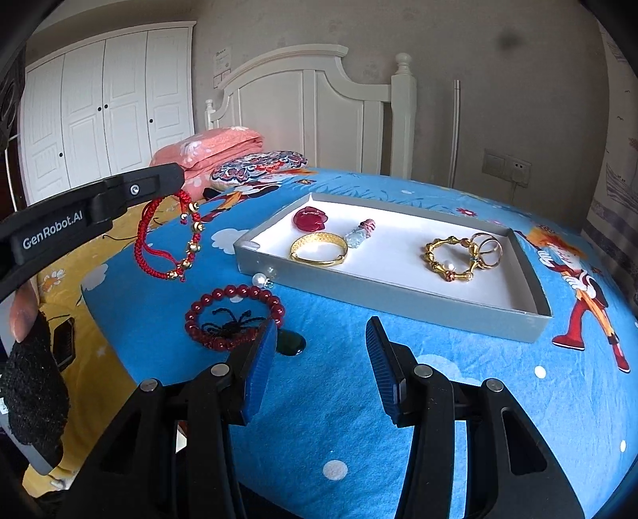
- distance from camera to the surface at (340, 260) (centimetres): 24
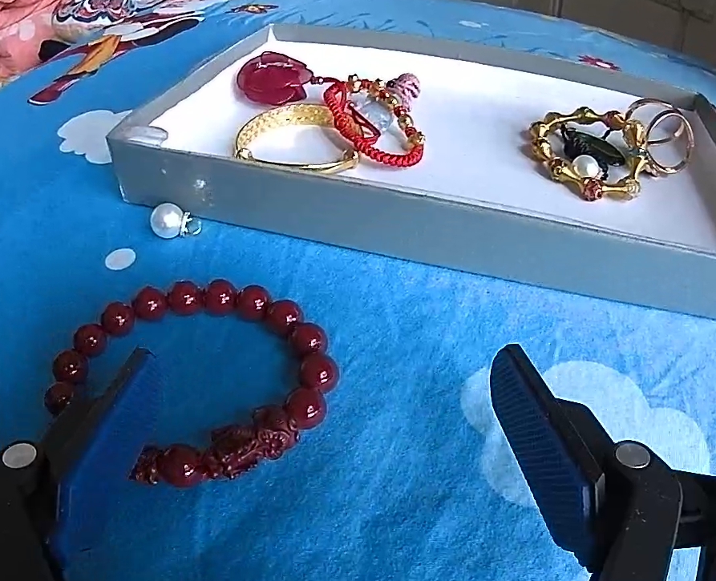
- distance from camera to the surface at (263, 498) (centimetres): 12
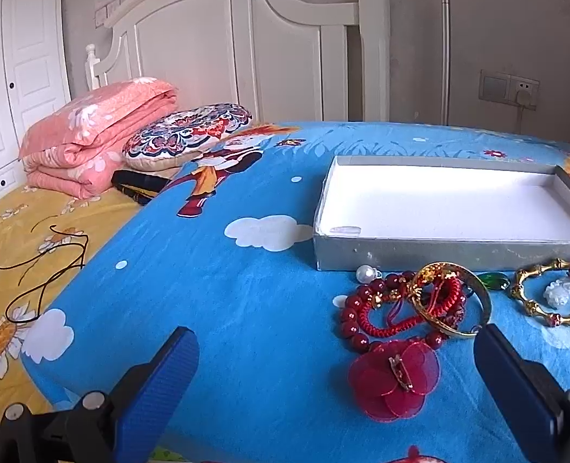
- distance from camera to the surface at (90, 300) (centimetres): 26
